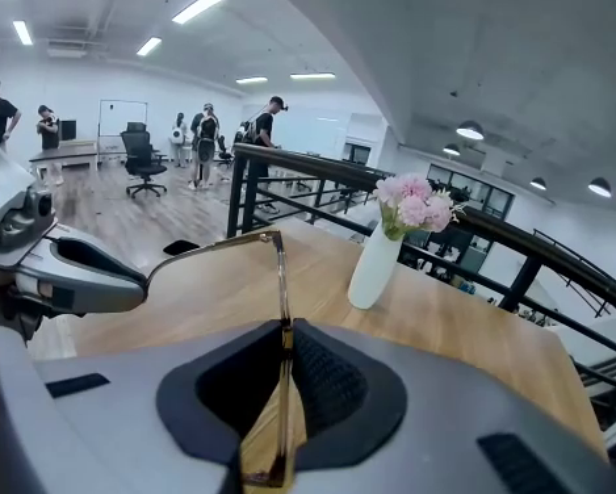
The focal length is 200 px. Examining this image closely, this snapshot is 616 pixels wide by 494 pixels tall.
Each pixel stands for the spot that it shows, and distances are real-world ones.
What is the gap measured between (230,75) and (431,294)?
21.265 feet

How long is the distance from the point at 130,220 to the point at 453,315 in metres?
2.810

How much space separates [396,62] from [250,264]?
341.1 centimetres

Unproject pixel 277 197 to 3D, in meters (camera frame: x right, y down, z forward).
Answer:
(-0.159, -0.261, 1.018)

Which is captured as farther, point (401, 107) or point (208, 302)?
point (401, 107)

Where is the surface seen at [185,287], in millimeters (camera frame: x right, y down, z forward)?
(-244, 87, 358)

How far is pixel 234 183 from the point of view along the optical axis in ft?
3.854

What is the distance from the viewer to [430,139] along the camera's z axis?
183.74 inches

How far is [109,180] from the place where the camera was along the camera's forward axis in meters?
2.568

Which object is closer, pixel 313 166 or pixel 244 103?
pixel 313 166

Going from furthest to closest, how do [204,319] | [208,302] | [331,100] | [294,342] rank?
[331,100]
[208,302]
[204,319]
[294,342]

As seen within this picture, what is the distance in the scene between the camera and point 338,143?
4.563 m

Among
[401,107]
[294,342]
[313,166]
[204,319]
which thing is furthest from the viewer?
[401,107]

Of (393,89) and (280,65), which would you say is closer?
(393,89)

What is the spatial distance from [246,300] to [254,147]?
90.5cm

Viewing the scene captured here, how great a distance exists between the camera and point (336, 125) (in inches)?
173.69

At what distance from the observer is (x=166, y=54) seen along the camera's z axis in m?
2.606

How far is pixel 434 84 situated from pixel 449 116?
1.388 meters

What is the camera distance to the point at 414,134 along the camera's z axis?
4.817 meters

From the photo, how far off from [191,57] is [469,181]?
319.11 inches

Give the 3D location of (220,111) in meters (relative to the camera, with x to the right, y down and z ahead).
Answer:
(-2.360, -3.674, 4.302)

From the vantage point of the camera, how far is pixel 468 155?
14.450ft

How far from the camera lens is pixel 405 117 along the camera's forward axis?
12.652 ft
